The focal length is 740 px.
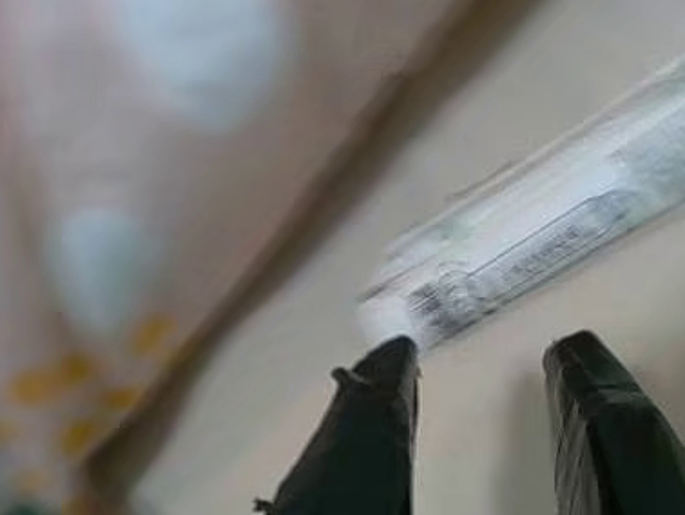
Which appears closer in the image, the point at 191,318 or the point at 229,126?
the point at 229,126

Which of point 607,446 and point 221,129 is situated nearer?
point 607,446

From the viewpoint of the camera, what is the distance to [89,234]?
184 mm

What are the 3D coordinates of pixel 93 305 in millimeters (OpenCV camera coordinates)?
(-65, 13, 199)

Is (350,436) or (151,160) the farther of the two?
(151,160)

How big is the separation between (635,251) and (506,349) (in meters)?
0.036

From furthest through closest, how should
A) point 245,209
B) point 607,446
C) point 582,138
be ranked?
point 245,209
point 582,138
point 607,446

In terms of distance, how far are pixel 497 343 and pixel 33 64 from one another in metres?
0.117

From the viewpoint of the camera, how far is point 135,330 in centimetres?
21.6

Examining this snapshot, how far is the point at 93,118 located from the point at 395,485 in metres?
0.124

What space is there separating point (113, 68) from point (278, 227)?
0.075 m

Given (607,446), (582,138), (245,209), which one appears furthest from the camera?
(245,209)

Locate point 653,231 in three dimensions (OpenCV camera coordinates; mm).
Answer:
(68, -6, 156)

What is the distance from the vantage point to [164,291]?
211mm

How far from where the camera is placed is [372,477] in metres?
0.074

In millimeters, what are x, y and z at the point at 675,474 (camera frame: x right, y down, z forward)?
(33, 22, 71)

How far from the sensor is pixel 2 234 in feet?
0.581

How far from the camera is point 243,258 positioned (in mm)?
224

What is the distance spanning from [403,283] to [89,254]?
3.06 inches

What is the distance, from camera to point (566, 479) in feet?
0.282

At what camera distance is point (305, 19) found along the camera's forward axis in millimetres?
168

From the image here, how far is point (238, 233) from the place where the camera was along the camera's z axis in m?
0.212

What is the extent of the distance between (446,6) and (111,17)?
0.291 feet
